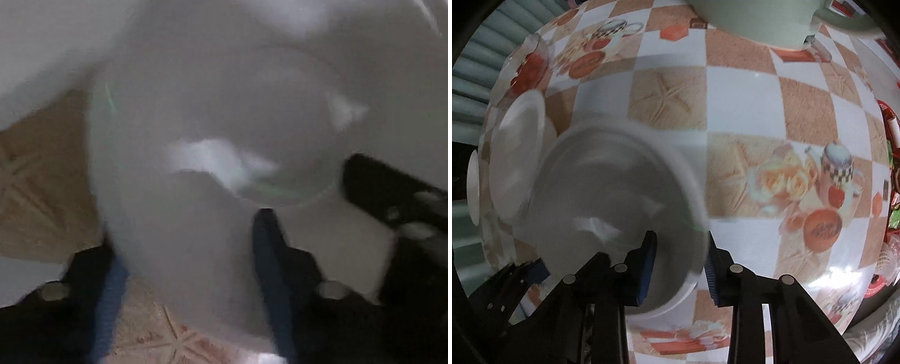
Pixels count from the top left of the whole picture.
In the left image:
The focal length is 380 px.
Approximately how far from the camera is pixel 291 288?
0.09 meters

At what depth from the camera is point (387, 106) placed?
141mm

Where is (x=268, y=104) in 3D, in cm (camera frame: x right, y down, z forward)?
(1.7, -2.9, 14.0)

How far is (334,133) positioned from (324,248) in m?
0.05

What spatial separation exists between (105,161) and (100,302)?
0.116 ft

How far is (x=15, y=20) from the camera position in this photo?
0.12 metres

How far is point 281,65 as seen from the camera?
13.7cm

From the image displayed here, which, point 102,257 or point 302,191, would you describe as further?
point 302,191

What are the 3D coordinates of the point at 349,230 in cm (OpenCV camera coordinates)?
(4.8, 2.0, 13.7)

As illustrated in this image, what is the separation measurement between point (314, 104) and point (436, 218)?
7.0 cm

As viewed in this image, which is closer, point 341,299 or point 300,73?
point 341,299

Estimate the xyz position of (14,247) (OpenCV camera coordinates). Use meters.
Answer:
(-0.087, 0.031, 0.139)

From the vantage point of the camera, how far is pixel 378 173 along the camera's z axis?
4.83 inches

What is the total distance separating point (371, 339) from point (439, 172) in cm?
8.6

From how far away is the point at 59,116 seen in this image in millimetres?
138

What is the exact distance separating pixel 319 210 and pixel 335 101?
0.04 metres

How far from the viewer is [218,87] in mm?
131

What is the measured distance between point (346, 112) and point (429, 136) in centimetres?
3.6

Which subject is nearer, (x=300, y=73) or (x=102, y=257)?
(x=102, y=257)

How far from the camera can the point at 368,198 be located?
122mm

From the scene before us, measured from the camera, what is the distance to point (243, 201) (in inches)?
5.57
